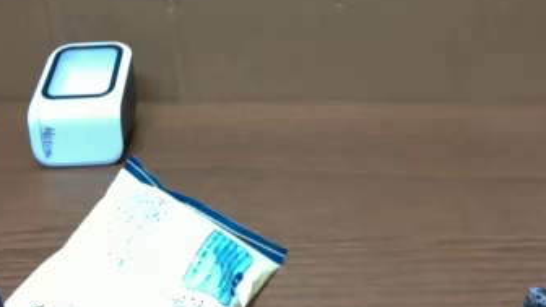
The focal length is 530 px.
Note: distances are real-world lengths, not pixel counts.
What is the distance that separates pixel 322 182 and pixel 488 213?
0.137 metres

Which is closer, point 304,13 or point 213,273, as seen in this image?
point 213,273

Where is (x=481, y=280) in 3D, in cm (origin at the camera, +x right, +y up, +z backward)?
(13.9, -8.4, -36.0)

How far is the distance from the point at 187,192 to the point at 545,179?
12.24 inches

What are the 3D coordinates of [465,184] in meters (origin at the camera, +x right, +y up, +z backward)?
(0.166, -0.026, -0.462)

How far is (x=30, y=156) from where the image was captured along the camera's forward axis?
533 millimetres

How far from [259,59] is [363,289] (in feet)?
1.097

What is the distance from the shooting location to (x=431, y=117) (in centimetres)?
57.7

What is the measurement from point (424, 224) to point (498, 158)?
13.6 cm

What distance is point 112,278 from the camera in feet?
1.020

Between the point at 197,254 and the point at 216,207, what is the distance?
0.118 m

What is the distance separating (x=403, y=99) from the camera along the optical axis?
0.620 metres

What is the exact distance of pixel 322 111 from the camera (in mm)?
604

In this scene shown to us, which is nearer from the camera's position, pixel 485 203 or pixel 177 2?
pixel 485 203

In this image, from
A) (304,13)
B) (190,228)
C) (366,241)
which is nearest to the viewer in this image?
(190,228)

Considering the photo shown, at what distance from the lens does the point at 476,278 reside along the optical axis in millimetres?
362

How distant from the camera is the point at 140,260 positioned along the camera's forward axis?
32.0 centimetres

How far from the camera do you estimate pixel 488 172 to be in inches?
18.75

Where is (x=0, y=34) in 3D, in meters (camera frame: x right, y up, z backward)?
(-0.334, 0.145, -0.627)

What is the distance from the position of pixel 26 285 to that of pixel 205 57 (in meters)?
0.360

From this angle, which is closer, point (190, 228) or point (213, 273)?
point (213, 273)

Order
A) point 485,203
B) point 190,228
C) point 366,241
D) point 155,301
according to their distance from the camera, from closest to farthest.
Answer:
point 155,301 < point 190,228 < point 366,241 < point 485,203

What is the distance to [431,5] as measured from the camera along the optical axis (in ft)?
1.855
